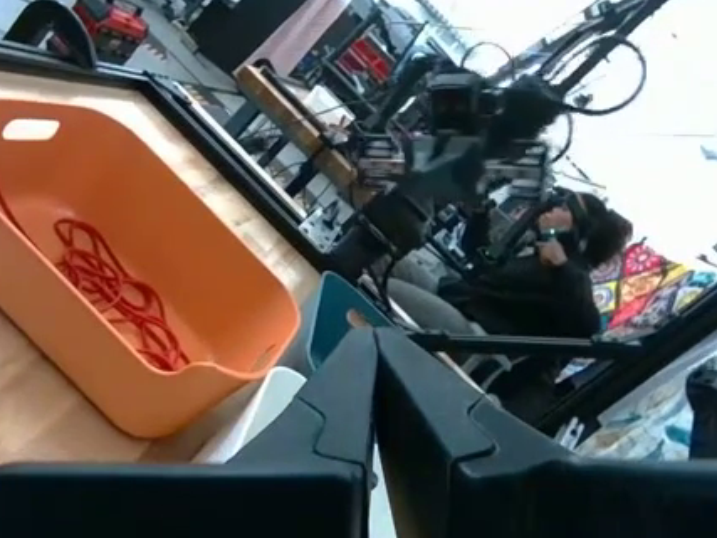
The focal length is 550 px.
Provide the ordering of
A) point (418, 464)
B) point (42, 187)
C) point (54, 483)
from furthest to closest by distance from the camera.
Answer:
point (42, 187) > point (418, 464) > point (54, 483)

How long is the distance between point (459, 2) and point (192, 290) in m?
4.390

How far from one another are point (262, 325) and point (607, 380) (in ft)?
1.868

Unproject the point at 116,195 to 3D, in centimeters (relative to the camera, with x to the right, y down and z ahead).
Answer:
(-17.7, -5.3, 38.6)

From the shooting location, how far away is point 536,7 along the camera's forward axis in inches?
153.93

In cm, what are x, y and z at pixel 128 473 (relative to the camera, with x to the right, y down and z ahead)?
(-1.5, 1.3, 3.4)

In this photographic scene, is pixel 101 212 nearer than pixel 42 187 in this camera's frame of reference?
No

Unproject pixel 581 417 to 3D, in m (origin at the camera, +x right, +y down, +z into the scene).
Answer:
(0.314, 0.209, 0.787)

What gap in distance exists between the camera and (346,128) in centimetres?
211.0

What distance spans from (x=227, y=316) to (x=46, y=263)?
0.512ft

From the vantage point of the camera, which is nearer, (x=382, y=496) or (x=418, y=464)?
(x=418, y=464)

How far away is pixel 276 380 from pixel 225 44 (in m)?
5.363

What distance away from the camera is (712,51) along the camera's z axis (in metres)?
3.598

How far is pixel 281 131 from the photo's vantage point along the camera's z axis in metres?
1.842

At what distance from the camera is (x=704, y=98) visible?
12.274 ft

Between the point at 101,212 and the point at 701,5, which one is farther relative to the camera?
the point at 701,5

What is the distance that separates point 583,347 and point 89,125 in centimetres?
67.4

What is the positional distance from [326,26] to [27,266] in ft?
15.873

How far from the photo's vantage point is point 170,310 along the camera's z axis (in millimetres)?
397

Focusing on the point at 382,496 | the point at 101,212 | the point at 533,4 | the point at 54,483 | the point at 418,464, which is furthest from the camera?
the point at 533,4

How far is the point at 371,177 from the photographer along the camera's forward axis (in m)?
0.560

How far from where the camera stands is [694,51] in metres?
3.657

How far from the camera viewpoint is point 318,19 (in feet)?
15.163
